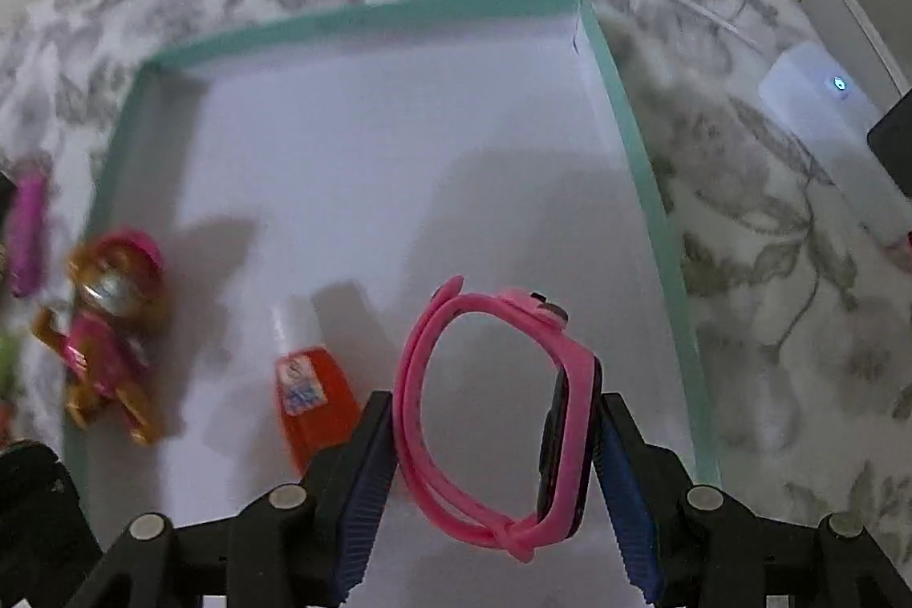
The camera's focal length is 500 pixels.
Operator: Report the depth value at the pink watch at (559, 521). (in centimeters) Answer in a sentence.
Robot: The range from the camera to the pink watch at (559, 521) is 9.9 centimeters.
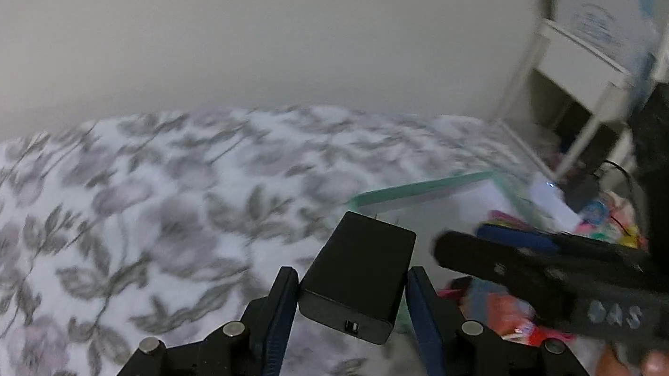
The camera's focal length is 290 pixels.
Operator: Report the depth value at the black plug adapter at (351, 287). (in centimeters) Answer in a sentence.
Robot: The range from the camera to the black plug adapter at (351, 287) is 10.9 centimeters.
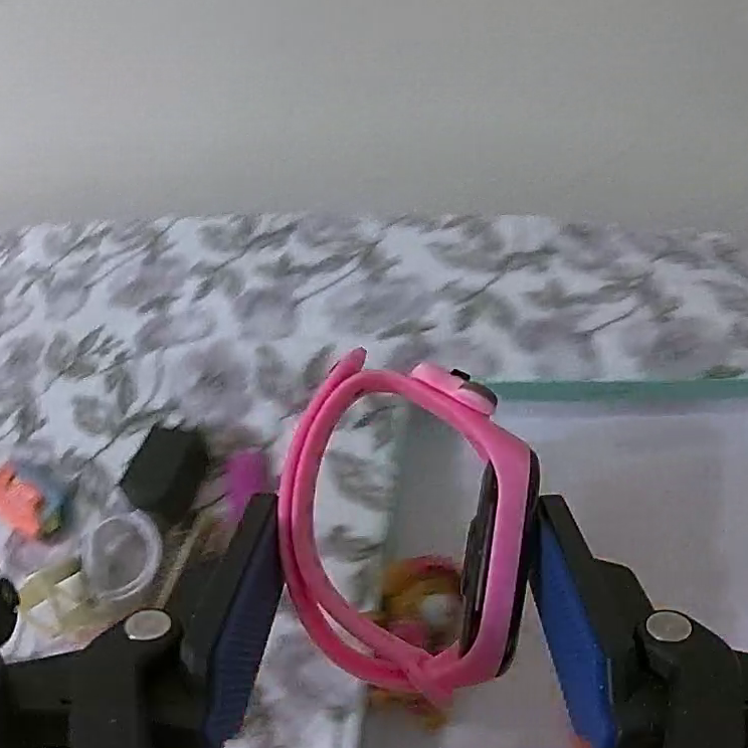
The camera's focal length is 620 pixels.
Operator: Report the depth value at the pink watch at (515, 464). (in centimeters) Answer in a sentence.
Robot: The range from the camera to the pink watch at (515, 464) is 10.9 centimeters.
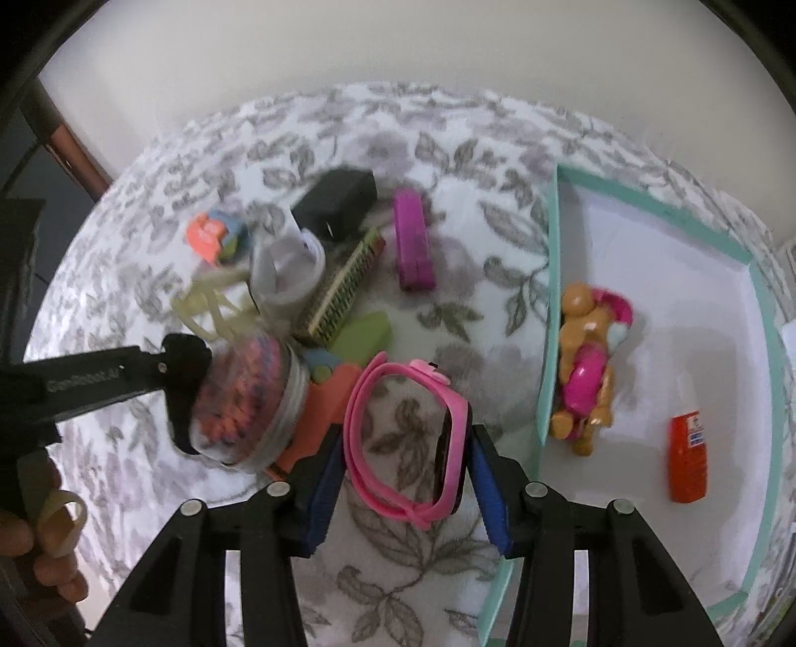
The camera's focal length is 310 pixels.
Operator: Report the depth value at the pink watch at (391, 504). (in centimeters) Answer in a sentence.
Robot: The range from the camera to the pink watch at (391, 504) is 11.4 centimeters.
